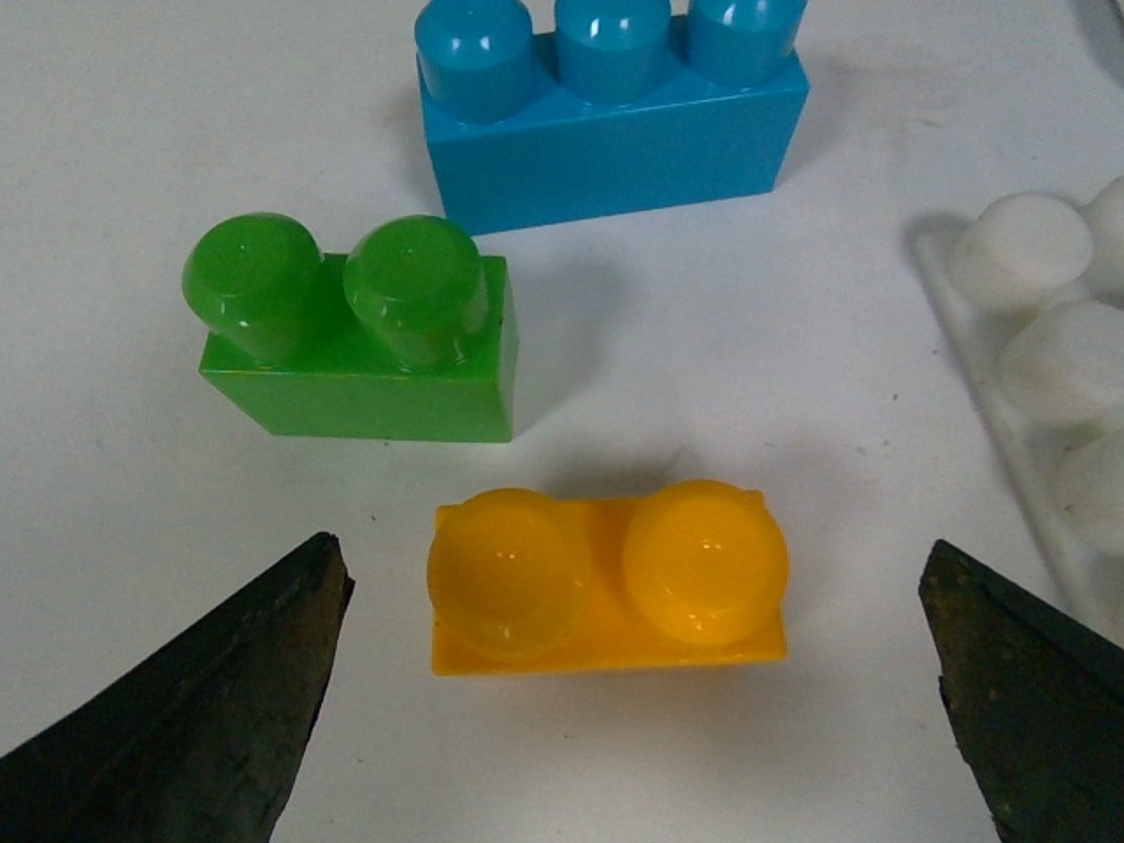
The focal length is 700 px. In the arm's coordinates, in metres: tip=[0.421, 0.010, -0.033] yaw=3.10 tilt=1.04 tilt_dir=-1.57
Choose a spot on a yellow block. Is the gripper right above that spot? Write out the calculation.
Yellow block: at (606, 582)
Going straight down, the gripper lands at: (628, 578)
Offset right in the image ≈ -0.003 m
Offset up in the image ≈ 0.003 m
Image right, in the arm's axes = (cos(yaw), sin(yaw)) = (cos(3.10), sin(3.10)) = (-0.999, 0.042)
Image up, in the arm's axes = (-sin(yaw), cos(yaw)) = (-0.042, -0.999)
Move = offset right · image right + offset up · image up = -0.003 · (-0.999, 0.042) + 0.003 · (-0.042, -0.999) = (0.003, -0.003) m
Goal = tip + move = (0.421, 0.010) + (0.003, -0.003) = (0.424, 0.007) m
Length of the move = √(0.003² + (-0.003)²) = 0.004 m
Lined up (within 0.02 m)? 0.004 < 0.02, so yes
